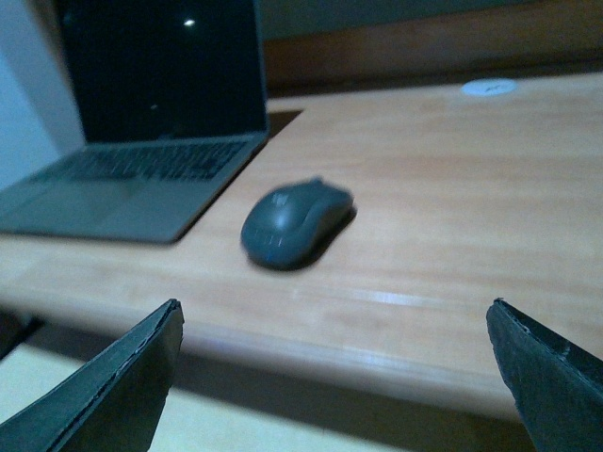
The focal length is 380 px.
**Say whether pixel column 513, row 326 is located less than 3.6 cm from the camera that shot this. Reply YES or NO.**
NO

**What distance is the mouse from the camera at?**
~25.2 cm

